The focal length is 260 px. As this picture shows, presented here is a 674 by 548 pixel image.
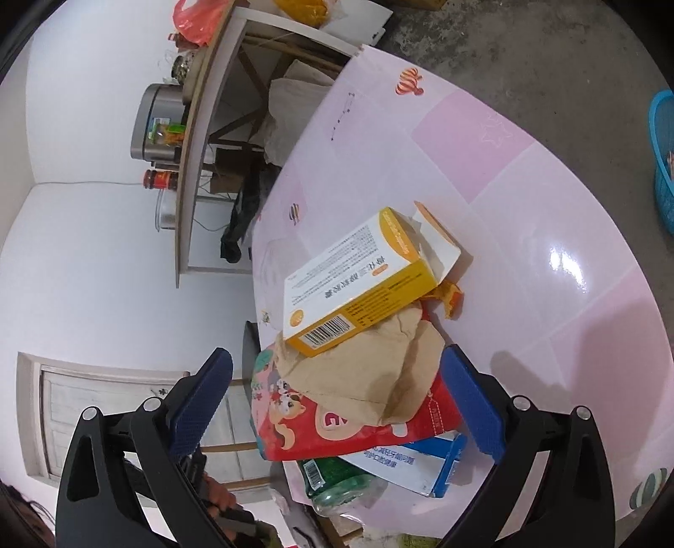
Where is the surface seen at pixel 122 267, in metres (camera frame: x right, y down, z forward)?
(-1.487, -0.082, 1.377)

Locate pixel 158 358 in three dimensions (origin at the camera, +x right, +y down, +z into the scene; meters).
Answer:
(-1.072, 0.482, 1.267)

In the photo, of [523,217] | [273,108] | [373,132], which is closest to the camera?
[523,217]

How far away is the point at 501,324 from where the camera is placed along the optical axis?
0.434ft

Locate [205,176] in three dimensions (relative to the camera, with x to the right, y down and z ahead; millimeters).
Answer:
(-836, -672, 1449)

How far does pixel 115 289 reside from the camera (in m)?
1.285

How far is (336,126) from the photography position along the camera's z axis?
0.331m

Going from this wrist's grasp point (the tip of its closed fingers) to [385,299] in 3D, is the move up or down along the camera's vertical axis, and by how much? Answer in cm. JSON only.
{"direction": "up", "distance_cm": 2.3}

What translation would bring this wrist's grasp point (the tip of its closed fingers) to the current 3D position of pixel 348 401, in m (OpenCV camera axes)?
(0.008, 0.043, 0.026)

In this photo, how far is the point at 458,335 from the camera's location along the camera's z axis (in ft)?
0.517

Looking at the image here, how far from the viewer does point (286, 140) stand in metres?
1.040

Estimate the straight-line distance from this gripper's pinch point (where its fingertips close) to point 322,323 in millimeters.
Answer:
49

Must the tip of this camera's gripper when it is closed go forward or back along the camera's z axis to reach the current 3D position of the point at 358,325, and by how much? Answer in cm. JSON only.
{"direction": "forward", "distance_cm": 4.9}

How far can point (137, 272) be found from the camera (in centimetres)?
142.2

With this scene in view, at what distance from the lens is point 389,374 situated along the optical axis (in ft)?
0.510

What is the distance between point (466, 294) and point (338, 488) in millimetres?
204

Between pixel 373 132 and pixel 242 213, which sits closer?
pixel 373 132

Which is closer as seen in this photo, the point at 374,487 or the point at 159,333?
the point at 374,487

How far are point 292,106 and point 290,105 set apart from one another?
13mm

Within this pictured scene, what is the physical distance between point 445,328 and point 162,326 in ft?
5.557

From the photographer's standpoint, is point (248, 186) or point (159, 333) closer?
point (248, 186)

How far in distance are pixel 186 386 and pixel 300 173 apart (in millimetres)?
428

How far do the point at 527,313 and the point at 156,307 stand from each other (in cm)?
181.0

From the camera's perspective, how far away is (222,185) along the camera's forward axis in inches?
59.07

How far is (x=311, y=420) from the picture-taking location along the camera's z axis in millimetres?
184

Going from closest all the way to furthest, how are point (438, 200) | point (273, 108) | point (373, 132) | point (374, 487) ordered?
point (438, 200), point (374, 487), point (373, 132), point (273, 108)

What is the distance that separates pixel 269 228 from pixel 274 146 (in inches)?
26.15
